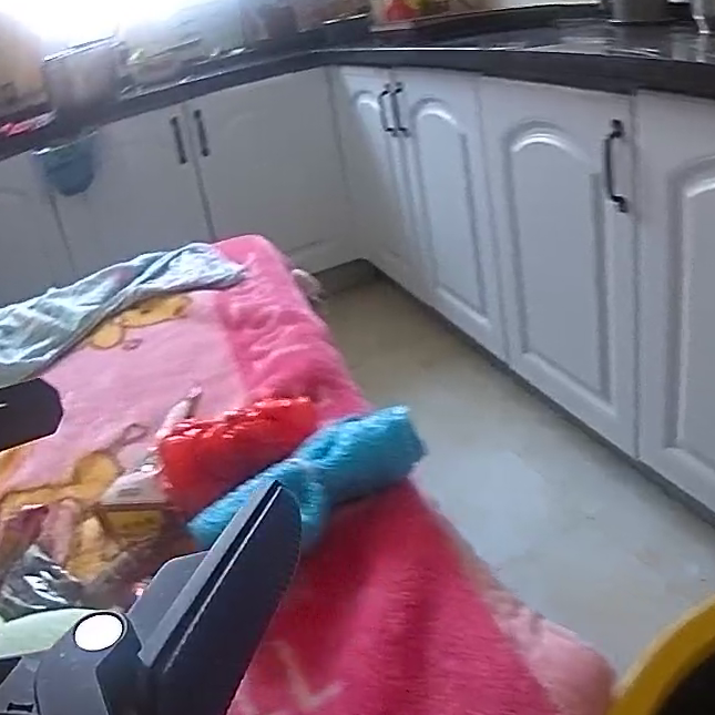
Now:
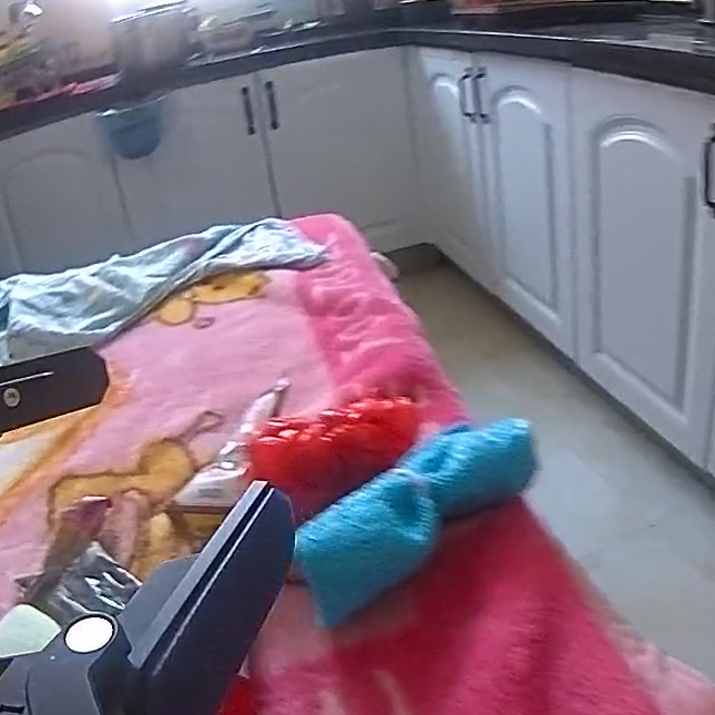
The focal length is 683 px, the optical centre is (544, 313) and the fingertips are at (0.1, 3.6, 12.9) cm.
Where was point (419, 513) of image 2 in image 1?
[308, 497]
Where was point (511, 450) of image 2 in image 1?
[389, 435]
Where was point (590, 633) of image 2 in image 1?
[464, 598]
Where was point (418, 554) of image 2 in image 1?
[308, 534]
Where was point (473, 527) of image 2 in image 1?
[362, 508]
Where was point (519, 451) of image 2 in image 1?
[397, 436]
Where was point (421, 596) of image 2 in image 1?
[314, 573]
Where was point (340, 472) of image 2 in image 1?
[243, 465]
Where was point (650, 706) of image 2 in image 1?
[517, 663]
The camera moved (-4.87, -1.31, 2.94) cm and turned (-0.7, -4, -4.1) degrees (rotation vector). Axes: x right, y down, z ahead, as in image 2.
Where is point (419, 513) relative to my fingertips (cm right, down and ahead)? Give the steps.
Same point in image 1: (308, 497)
Lens distortion: too large to triangulate
Depth ≈ 32.7 cm
Right of the camera ≈ -6.3 cm
Down from the camera ≈ 10.0 cm
Offset = (right, down, depth) − fingertips = (-6.3, 10.0, 32.7) − (0.1, 3.6, 12.9) = (-6.4, 6.4, 19.8) cm
Between the fingers? no
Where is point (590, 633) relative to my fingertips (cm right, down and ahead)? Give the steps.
Same point in image 1: (464, 598)
Lens distortion: too large to triangulate
Depth ≈ 29.0 cm
Right of the camera ≈ 2.1 cm
Down from the camera ≈ 14.8 cm
Offset = (right, down, depth) − fingertips = (2.1, 14.8, 29.0) − (0.1, 3.6, 12.9) = (2.0, 11.2, 16.1) cm
Between the fingers? no
